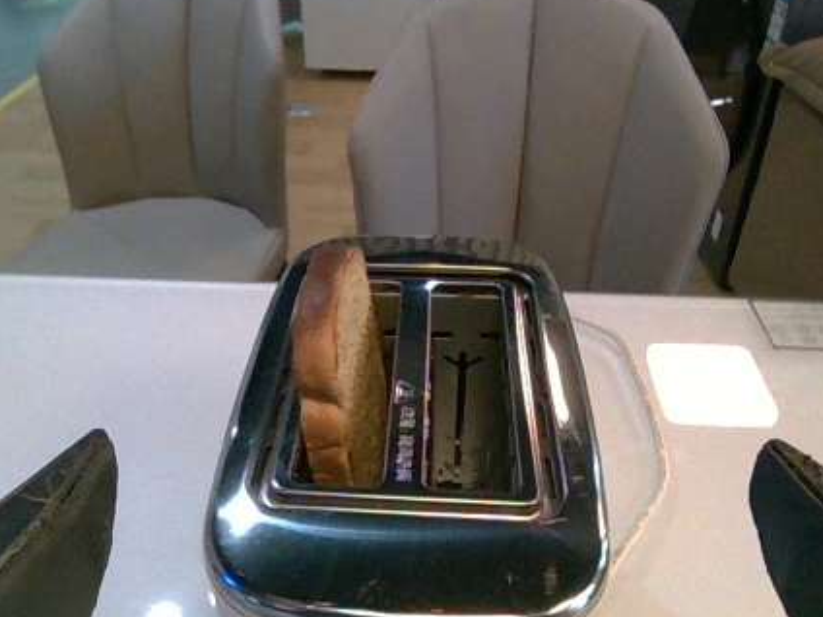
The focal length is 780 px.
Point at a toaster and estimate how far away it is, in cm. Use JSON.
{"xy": [414, 610], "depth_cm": 25.9}
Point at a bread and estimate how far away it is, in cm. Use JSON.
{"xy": [336, 340], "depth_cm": 32.3}
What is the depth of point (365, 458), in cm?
36.3
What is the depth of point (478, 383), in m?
0.445
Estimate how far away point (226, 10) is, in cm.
132.7
